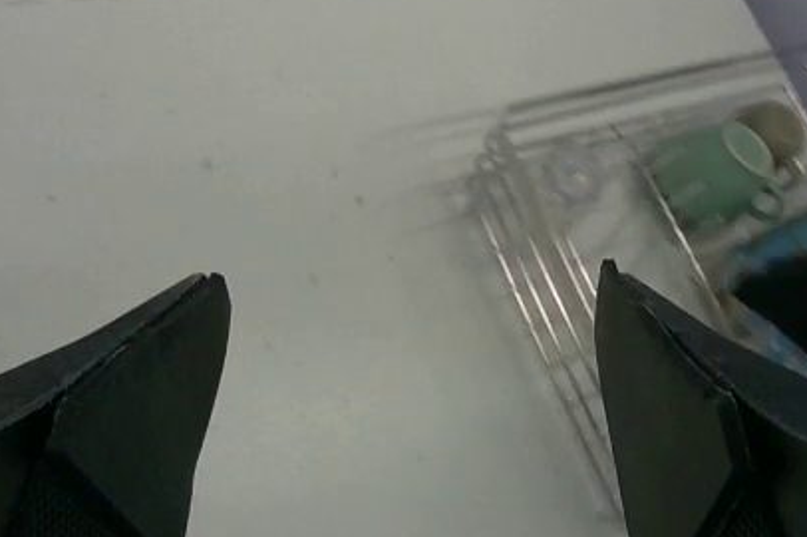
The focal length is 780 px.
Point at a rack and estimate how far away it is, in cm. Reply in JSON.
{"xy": [589, 134], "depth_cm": 67.2}
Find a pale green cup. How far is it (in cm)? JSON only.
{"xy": [714, 172], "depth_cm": 61.7}
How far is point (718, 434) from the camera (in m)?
0.090
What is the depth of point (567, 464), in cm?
54.0
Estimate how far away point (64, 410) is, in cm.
8.7
